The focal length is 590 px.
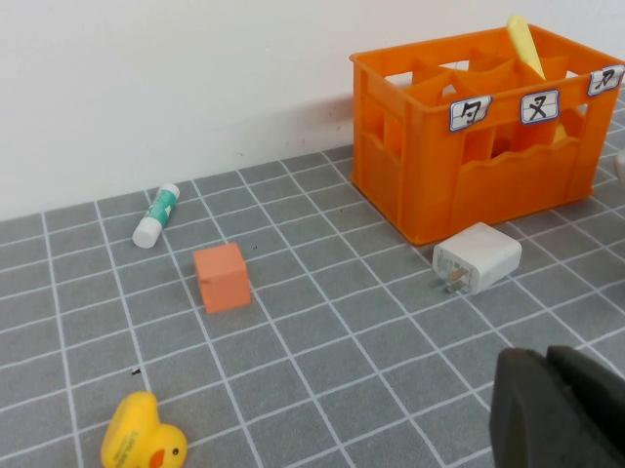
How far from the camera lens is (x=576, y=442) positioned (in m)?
0.078

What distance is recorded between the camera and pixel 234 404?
1.357 feet

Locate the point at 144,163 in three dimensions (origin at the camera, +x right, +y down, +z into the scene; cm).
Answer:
(-17.5, -8.4, 62.8)

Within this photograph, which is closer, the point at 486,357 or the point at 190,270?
the point at 486,357

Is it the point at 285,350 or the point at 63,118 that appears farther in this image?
the point at 63,118

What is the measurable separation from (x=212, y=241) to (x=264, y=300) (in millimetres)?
101

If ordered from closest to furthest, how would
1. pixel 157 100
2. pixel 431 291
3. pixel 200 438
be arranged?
pixel 200 438 → pixel 431 291 → pixel 157 100

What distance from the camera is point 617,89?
0.530 metres

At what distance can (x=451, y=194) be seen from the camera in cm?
53.2

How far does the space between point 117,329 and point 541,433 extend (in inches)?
17.27

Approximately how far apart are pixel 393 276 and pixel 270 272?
0.108 meters

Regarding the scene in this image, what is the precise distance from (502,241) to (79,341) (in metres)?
0.358

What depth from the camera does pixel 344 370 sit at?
1.429 ft

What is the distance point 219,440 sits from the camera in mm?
391

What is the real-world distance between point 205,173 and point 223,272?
8.80 inches

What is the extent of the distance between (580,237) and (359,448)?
31.3 cm

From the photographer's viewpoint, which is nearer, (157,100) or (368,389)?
(368,389)

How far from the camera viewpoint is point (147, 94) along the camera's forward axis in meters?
0.587

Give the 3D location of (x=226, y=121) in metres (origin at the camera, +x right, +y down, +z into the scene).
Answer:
(-0.089, -0.130, 0.634)

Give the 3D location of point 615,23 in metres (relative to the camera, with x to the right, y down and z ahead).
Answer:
(0.391, -0.279, 0.756)

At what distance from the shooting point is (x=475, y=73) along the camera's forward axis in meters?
0.565

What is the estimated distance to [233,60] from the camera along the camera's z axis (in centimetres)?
60.0

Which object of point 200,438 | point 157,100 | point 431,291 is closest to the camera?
point 200,438
